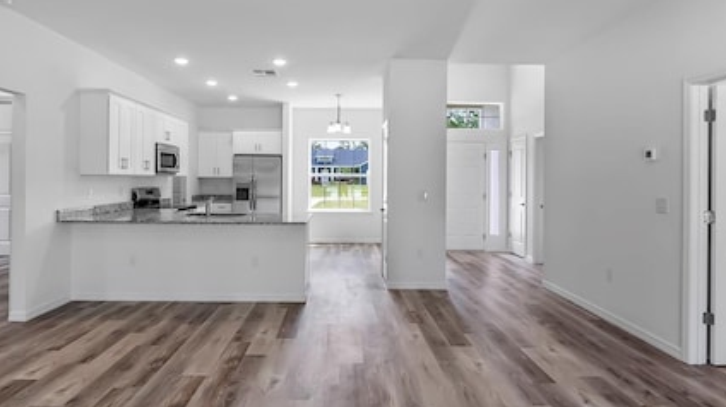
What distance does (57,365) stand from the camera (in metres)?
3.19

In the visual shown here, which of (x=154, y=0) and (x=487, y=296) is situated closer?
(x=154, y=0)

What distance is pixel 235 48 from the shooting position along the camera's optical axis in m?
4.93

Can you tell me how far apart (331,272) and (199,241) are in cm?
209

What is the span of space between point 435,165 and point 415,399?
333 centimetres

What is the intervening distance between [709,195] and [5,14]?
5673mm

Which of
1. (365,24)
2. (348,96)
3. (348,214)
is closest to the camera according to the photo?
(365,24)

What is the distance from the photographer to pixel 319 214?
9.59m

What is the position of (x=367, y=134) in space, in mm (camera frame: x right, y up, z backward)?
(78, 1411, -9487)

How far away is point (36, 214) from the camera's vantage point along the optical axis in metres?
4.36

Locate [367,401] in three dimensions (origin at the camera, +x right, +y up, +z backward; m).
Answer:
(0.02, -1.15, -2.72)

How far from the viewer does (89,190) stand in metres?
5.28

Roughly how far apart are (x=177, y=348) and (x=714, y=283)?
13.0 ft

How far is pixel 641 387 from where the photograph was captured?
298 centimetres

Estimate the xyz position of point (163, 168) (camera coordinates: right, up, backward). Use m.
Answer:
(-2.81, 0.50, -6.52)

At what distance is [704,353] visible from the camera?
11.2 feet

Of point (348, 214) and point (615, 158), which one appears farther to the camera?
point (348, 214)

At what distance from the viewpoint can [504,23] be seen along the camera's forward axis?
14.2ft

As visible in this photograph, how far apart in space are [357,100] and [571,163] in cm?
412

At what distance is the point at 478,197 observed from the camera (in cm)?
883

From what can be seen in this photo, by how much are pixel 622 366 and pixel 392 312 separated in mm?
2015

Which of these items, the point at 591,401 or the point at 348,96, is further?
the point at 348,96

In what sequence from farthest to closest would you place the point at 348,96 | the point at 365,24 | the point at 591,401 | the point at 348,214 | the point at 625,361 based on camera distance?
1. the point at 348,214
2. the point at 348,96
3. the point at 365,24
4. the point at 625,361
5. the point at 591,401
